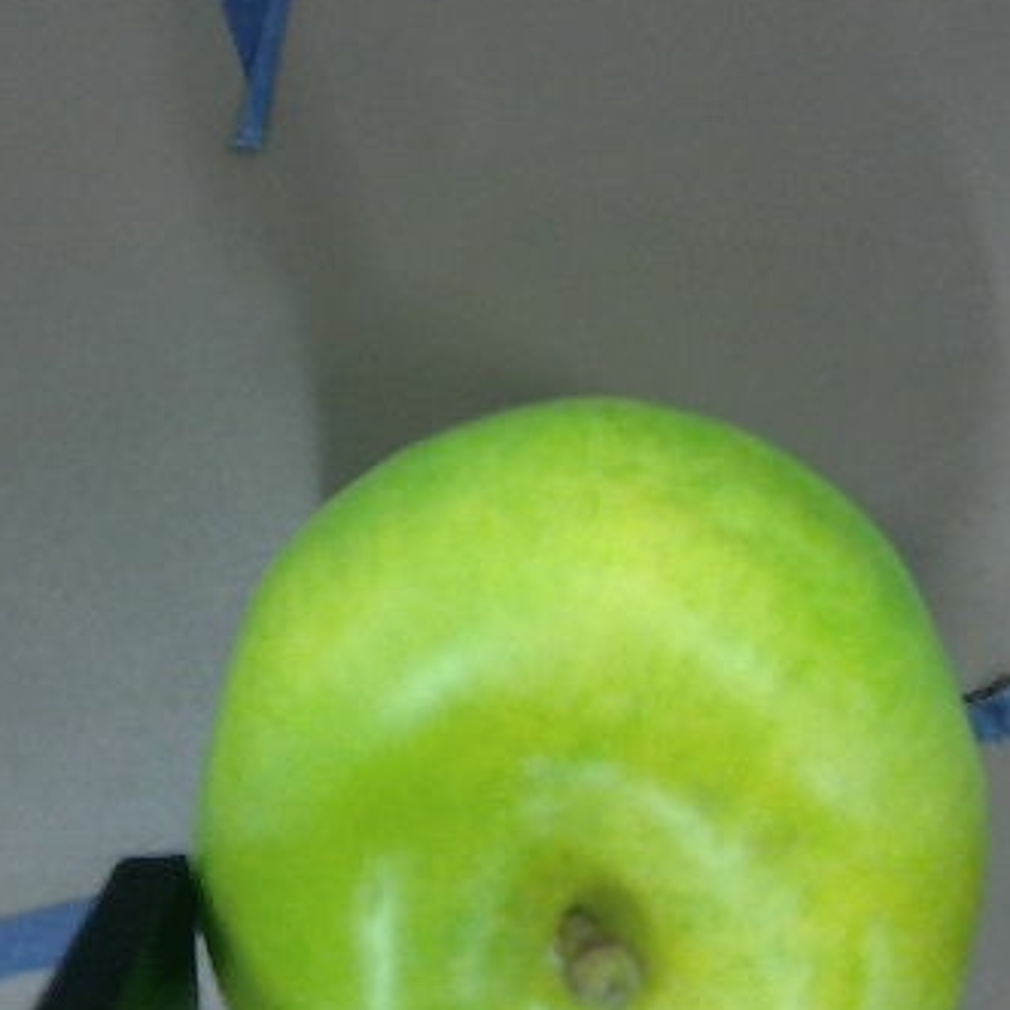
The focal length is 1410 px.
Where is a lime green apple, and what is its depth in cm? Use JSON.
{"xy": [597, 786], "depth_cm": 12.5}
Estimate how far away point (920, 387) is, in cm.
17.8
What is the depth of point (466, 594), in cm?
12.8
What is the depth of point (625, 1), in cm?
16.6
